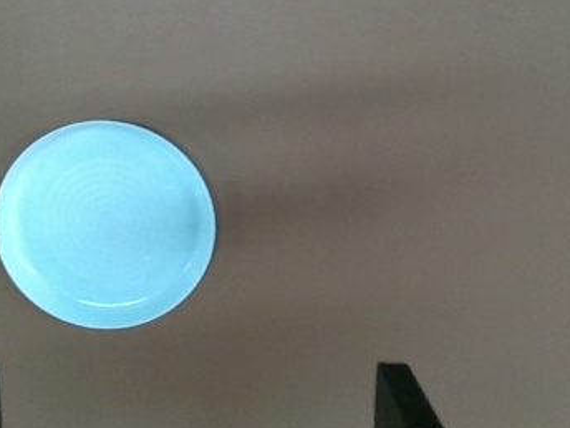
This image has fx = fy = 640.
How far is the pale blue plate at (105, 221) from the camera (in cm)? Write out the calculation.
Physical span ~ 18.3 cm
Edge pixels: (104, 121), (104, 327)
Span in pixels = 327 - 121 = 206 px
Depth = focal length * physical span / span in pixels = 640 * 18.3 / 206 = 56.9 cm
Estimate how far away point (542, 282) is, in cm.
58.4
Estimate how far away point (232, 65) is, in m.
0.535
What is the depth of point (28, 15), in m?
0.521
